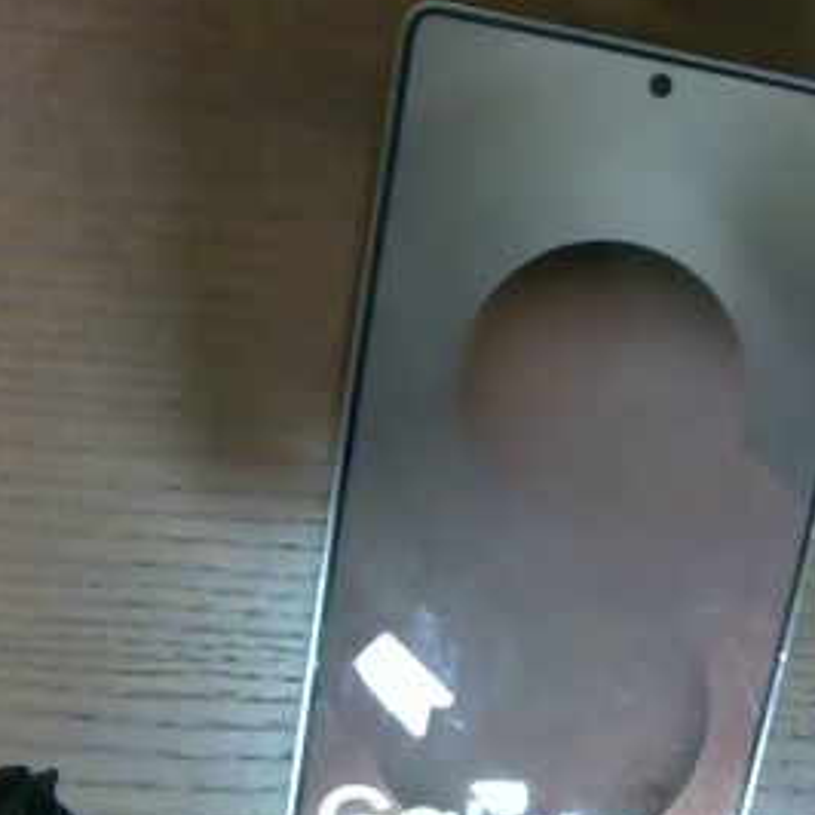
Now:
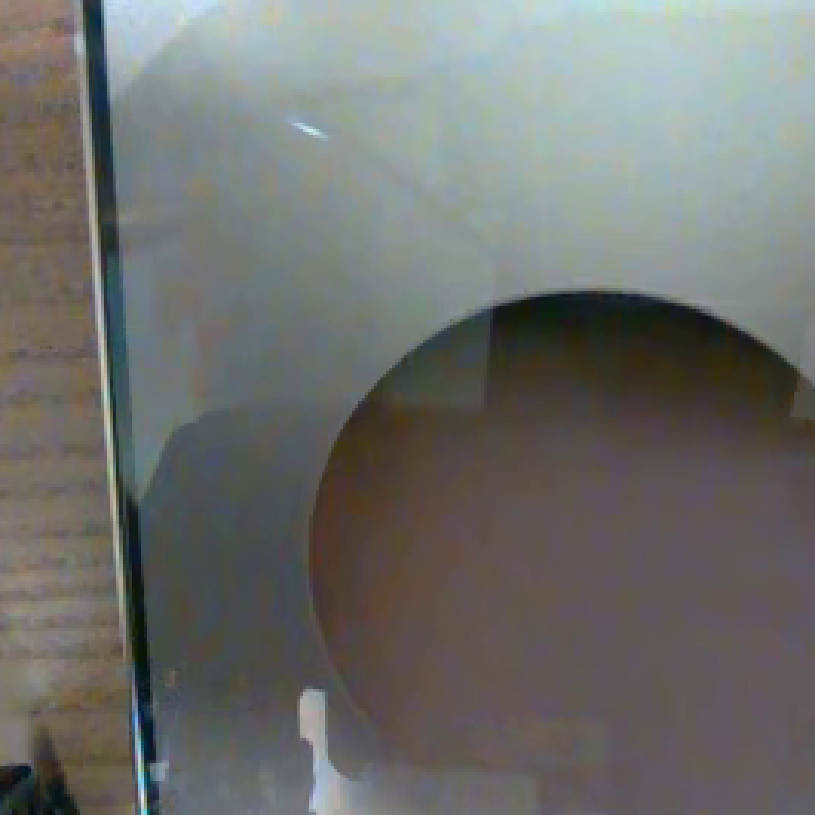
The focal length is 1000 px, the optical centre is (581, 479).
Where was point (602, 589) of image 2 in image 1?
[595, 409]
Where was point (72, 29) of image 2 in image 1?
[362, 87]
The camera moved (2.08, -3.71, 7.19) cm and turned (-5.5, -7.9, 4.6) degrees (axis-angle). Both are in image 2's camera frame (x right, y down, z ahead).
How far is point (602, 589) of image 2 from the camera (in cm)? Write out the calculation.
In image 1: (595, 409)
Lens distortion: small
Corrected for the turn = (595, 409) rotated by (5.5, 7.9, -4.6) degrees = (725, 304)
Disparity in y = 304 - 589 = -285 px
Pixels from centre = 304 - 479 = -175 px
Depth = (focal length × move down - pixels from centre × move ahead) / disparity = (1000 × (-3.71) - (-175) × 7.19) / (-285) = (-3710 - (-1258.25)) / (-285) = -2451.75 / (-285) = 8.6 cm
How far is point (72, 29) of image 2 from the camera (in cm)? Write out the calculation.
In image 1: (362, 87)
Lens distortion: small
Corrected for the turn = (362, 87) rotated by (5.5, 7.9, -4.6) degrees = (462, -4)
Disparity in x = 462 - 72 = 390 px
Pixels from centre = 462 - 581 = -119 px
Depth = (focal length × move right - pixels from centre × move ahead) / disparity = (1000 × 2.08 - (-119) × 7.19) / 390 = (2080 - (-855.61)) / 390 = 2935.61 / 390 = 7.5 cm
